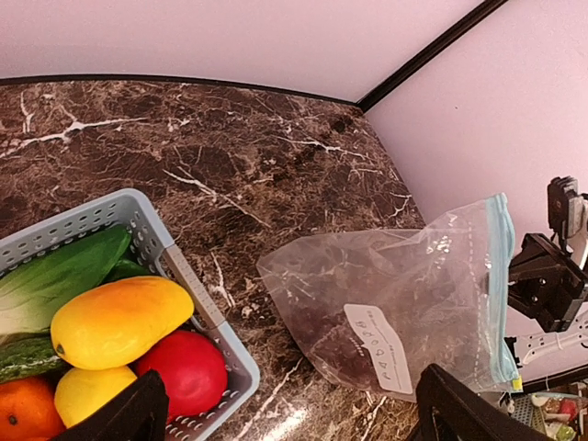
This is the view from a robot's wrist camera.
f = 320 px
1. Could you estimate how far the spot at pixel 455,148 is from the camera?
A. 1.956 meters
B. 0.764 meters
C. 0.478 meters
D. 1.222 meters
B.
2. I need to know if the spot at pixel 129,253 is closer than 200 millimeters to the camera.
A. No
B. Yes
A.
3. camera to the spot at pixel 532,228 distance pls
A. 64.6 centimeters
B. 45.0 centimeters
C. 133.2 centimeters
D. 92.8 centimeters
A.
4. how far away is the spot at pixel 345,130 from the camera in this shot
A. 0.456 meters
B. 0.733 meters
B.
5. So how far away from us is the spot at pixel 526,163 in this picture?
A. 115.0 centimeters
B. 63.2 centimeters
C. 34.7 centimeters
B.
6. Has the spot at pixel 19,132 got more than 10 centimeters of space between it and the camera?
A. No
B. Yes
B.
